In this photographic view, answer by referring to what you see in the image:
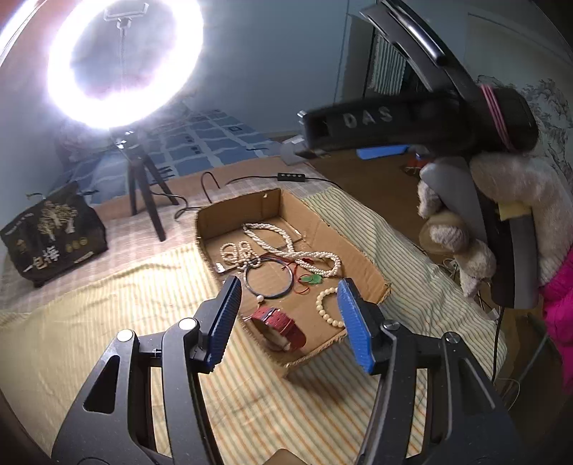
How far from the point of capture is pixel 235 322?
25.9 centimetres

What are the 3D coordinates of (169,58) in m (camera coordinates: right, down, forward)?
(-0.181, -0.260, 0.230)

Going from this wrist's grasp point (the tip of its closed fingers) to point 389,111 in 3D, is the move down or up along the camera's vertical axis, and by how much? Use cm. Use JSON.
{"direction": "up", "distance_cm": 8.6}

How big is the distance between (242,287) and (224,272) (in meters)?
0.038

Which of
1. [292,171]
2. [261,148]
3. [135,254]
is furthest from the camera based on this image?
[261,148]

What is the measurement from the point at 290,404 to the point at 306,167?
0.599m

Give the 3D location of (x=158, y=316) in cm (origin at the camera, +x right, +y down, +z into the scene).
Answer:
(-17.6, 12.3, 24.8)

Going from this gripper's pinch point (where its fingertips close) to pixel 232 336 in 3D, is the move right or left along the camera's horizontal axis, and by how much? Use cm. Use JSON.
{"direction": "left", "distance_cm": 6.7}

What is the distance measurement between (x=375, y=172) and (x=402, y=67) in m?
1.231

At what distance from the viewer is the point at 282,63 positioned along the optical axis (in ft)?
4.733

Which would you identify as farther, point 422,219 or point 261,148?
point 422,219

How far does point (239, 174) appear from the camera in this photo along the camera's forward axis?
1.839 feet

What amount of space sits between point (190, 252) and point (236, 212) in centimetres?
10.5

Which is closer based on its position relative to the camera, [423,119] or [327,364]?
[423,119]

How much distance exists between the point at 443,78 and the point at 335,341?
222 mm

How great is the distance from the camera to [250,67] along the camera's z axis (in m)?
1.355

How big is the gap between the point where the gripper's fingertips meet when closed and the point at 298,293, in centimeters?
17.7

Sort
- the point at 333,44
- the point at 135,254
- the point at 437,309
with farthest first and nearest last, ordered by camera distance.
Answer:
1. the point at 333,44
2. the point at 135,254
3. the point at 437,309

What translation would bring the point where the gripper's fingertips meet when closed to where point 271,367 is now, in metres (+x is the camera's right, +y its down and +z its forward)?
(-0.018, 0.130, 0.087)

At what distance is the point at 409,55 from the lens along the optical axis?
0.257ft

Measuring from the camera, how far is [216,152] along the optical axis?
28.05 inches

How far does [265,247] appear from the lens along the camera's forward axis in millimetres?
348

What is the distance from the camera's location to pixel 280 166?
2.023 ft

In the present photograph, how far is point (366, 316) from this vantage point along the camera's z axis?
3.31 inches

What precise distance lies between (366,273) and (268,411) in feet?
0.709

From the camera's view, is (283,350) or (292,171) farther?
(292,171)

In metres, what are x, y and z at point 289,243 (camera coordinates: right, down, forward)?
(0.004, 0.027, 0.360)
